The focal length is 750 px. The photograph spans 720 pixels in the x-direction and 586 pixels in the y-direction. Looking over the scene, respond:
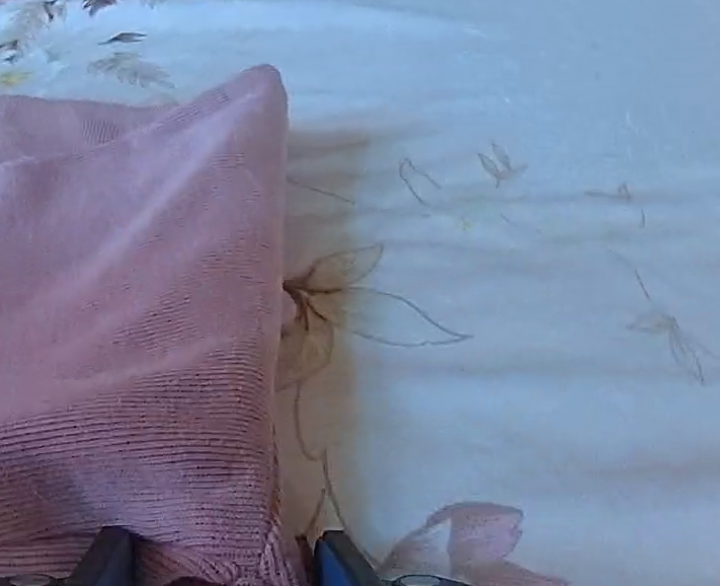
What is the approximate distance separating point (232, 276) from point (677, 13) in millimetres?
373

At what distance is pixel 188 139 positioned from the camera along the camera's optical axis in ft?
0.825

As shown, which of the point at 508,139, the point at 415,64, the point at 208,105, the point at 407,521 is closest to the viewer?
the point at 407,521

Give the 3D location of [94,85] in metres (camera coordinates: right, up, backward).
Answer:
(-0.117, 0.096, -0.321)

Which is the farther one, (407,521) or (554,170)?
(554,170)

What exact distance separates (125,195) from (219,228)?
5.0 cm

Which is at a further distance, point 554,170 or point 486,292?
point 554,170

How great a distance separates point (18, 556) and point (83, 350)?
60 mm

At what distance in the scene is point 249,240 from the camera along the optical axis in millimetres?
206

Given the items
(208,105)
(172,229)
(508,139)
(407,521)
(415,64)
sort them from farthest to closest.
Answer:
(415,64), (508,139), (208,105), (172,229), (407,521)

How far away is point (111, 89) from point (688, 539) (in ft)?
0.931

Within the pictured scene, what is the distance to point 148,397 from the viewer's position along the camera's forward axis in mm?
152

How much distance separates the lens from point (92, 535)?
13.6 cm

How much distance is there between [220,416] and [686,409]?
0.419 ft

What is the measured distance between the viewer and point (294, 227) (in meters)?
0.242

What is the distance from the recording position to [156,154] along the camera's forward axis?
0.253 meters

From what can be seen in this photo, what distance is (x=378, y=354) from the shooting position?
0.203 meters

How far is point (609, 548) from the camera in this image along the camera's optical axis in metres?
0.162

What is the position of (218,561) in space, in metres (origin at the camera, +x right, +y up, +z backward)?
(-0.024, -0.047, -0.126)

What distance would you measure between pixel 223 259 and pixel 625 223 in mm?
142

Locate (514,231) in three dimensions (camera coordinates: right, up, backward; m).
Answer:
(0.051, 0.021, -0.247)

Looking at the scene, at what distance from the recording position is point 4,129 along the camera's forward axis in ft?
0.923

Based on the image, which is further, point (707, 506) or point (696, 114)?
point (696, 114)
